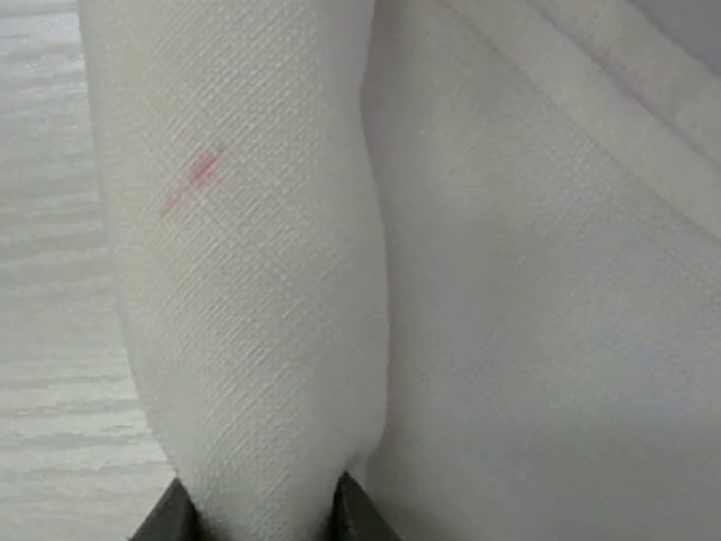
> What's the straight-line gap from fingertip to the white cloth located at column 670, row 392?
7.2 cm in a straight line.
